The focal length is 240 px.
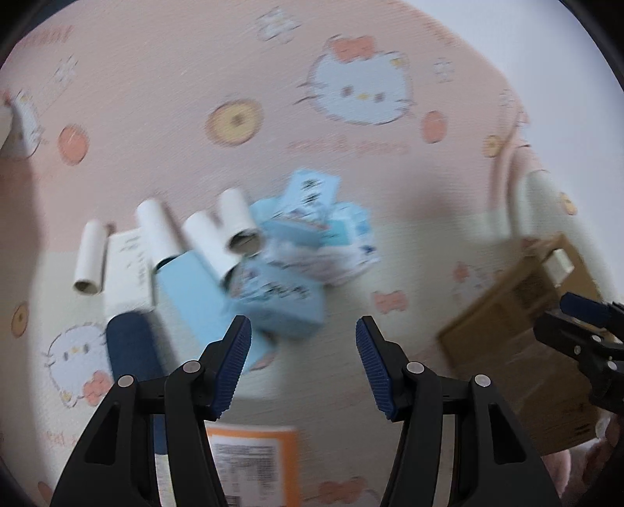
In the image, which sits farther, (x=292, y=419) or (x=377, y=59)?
(x=377, y=59)

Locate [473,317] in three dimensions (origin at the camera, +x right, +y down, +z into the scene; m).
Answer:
(0.197, 0.069, 0.231)

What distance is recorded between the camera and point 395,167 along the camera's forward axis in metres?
0.367

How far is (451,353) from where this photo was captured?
267 millimetres

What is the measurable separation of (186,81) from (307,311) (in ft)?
0.982

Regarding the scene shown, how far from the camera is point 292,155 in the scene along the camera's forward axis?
0.303m

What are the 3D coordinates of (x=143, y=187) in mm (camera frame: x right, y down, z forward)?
(-220, -96, 254)

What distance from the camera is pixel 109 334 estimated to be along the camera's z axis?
6.87 inches

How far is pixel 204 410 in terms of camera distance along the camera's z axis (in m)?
0.061

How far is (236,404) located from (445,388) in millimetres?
204

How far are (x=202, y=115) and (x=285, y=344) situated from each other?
28.7 cm

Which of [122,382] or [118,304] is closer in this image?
[122,382]

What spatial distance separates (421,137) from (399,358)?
40.7 cm

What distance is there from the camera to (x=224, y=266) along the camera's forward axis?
0.249 metres

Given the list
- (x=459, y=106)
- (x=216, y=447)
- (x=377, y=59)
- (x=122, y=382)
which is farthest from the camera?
(x=459, y=106)

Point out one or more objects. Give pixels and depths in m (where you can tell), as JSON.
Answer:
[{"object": "open cardboard box", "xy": [519, 312]}, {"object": "orange-edged box", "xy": [252, 458], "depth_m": 0.136}]

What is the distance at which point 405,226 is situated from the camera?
40.8cm

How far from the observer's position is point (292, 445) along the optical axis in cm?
15.5
